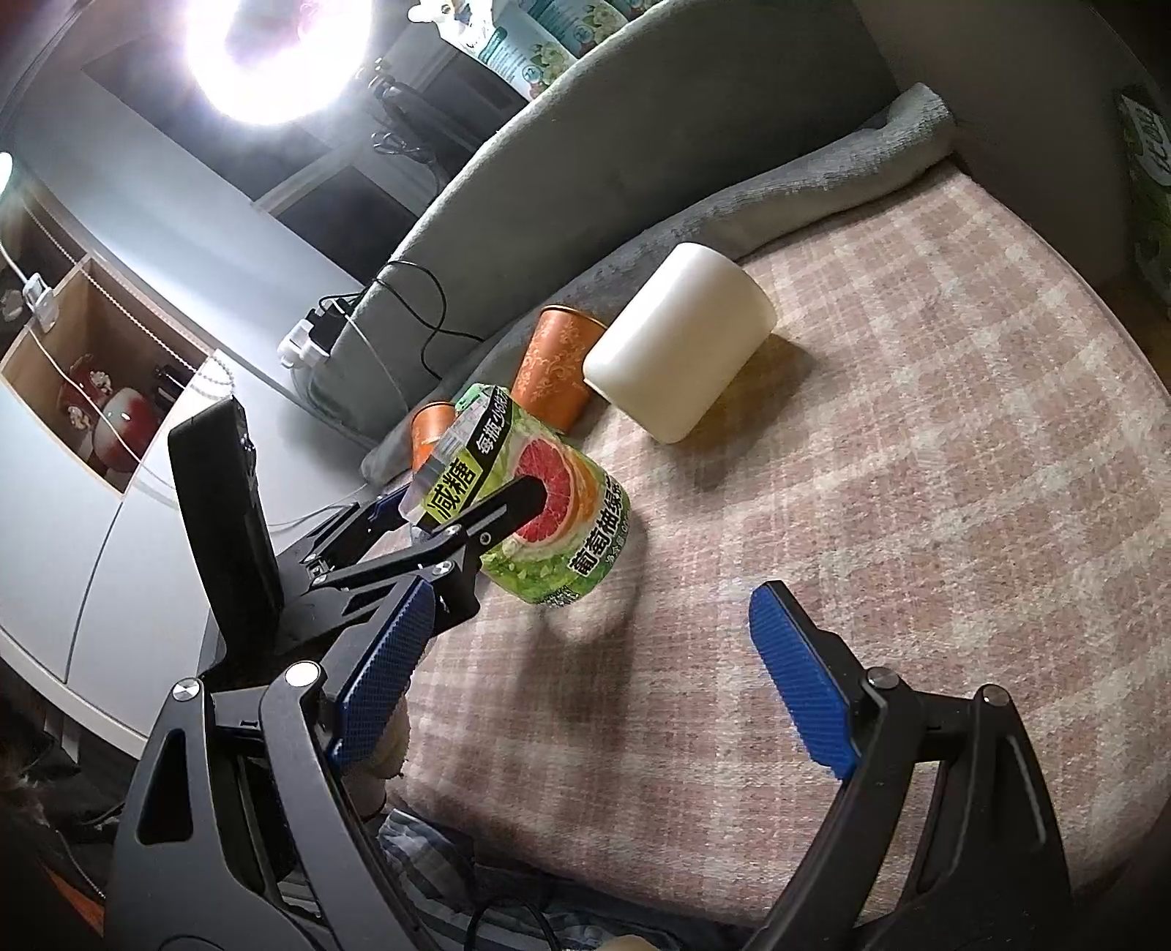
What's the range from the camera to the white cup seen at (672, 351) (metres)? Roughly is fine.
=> 0.21 metres
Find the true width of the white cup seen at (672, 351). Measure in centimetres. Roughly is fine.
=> 7 centimetres
